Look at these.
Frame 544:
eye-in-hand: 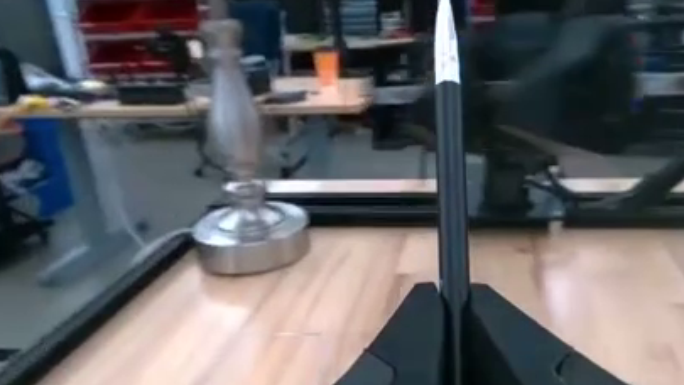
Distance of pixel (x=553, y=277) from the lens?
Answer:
About 49.8 centimeters.
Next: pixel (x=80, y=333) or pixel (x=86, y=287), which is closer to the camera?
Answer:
Pixel (x=80, y=333).
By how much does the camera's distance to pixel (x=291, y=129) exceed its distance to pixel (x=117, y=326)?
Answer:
About 235.1 centimeters.
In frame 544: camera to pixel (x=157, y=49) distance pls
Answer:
About 294.3 centimeters.
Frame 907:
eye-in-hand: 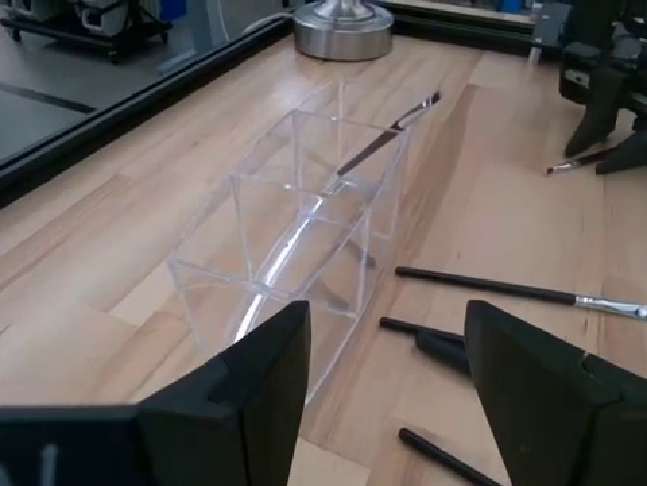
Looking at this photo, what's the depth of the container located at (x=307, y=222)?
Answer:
About 29.2 centimeters.
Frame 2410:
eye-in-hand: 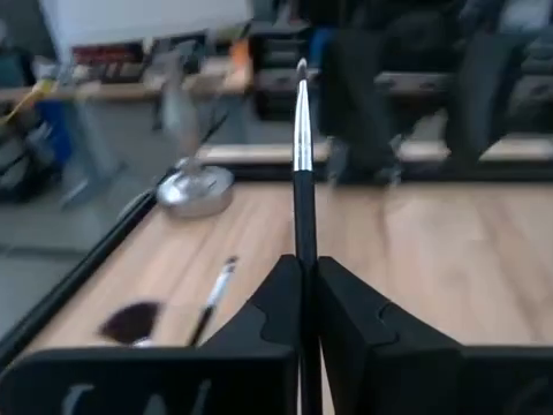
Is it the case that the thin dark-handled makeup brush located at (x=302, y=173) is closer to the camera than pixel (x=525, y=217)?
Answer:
Yes.
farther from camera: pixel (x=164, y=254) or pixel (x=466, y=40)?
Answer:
Pixel (x=164, y=254).
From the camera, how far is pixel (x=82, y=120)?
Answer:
About 299.2 centimeters.
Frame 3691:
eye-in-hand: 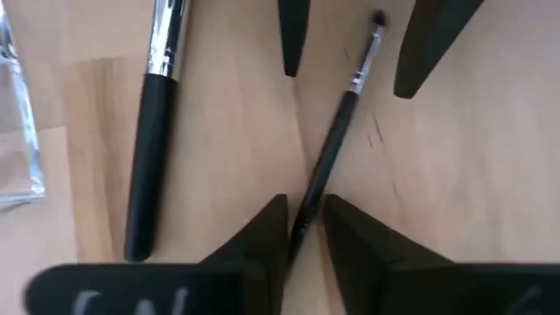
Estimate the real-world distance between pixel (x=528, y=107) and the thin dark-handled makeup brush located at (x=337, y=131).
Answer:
About 7.5 centimeters.
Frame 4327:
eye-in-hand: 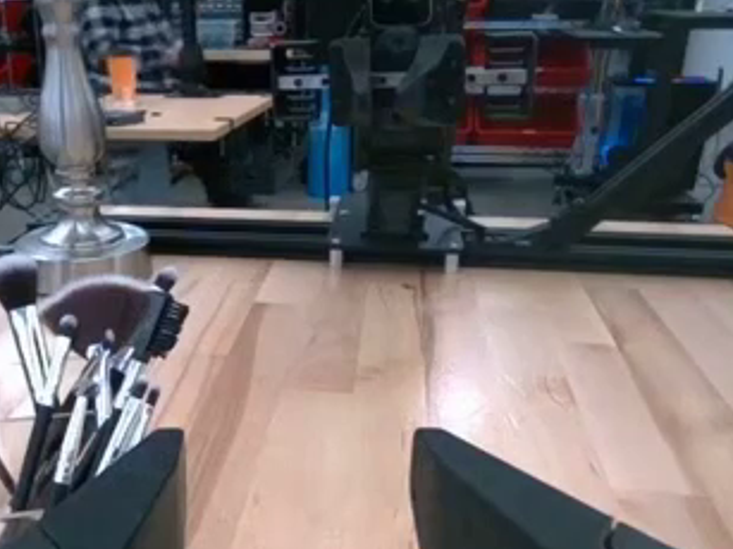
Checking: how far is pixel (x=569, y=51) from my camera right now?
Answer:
About 435.5 centimeters.
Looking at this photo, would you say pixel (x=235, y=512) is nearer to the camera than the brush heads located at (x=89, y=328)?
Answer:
No.
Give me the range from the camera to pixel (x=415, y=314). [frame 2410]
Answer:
About 39.5 centimeters.
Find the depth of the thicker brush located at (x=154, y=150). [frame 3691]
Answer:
About 9.3 centimeters.
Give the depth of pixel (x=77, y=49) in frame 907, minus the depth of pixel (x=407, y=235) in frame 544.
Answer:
223.4 centimeters.
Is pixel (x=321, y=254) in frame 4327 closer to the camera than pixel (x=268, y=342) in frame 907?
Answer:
No.
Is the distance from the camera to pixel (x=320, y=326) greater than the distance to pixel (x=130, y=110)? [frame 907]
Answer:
No.
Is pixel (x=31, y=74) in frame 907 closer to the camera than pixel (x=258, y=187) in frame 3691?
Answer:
No.
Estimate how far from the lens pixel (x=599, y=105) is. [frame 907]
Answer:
About 35.6 centimeters.
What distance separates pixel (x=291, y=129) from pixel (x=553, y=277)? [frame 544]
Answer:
About 243.0 centimeters.
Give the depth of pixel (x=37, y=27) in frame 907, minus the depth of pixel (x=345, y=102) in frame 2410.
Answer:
260.9 centimeters.
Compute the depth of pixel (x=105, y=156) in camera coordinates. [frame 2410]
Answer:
About 319.9 centimeters.
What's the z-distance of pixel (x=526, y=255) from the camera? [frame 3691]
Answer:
About 10.2 centimeters.
